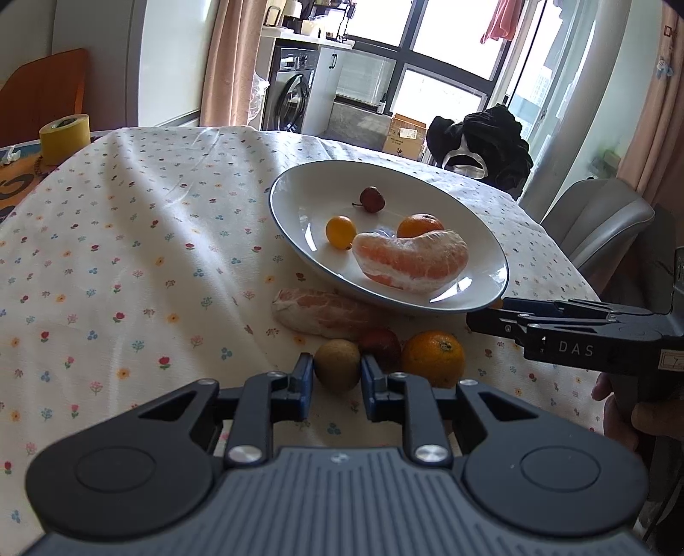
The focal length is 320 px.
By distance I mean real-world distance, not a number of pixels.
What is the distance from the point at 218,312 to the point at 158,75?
92.0 centimetres

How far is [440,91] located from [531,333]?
2809mm

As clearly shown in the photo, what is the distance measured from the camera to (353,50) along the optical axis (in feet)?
7.15

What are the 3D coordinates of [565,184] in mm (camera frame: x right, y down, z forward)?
(935, -414, 1019)

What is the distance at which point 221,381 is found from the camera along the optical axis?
0.15 metres

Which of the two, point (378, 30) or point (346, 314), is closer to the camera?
point (346, 314)

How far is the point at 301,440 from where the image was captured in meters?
0.14

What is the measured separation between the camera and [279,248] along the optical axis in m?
0.24

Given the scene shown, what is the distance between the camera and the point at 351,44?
211.2cm

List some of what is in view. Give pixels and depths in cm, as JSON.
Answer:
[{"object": "flowery tablecloth", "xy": [128, 265], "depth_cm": 19.0}, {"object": "small round brown-green fruit", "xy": [337, 365], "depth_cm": 14.0}, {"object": "white plate", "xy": [299, 201], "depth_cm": 26.2}]

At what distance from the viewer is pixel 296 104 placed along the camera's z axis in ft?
5.58

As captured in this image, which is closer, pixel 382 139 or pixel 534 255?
pixel 534 255

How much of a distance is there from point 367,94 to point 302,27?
1.16 meters

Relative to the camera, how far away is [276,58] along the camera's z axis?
4.044ft

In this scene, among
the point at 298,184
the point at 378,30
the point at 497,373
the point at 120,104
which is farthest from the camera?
the point at 378,30

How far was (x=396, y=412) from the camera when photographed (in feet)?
0.31

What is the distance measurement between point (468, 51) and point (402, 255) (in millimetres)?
2739

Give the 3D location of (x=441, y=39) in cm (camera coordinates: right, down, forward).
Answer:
(84.0, -200.6, 192.6)
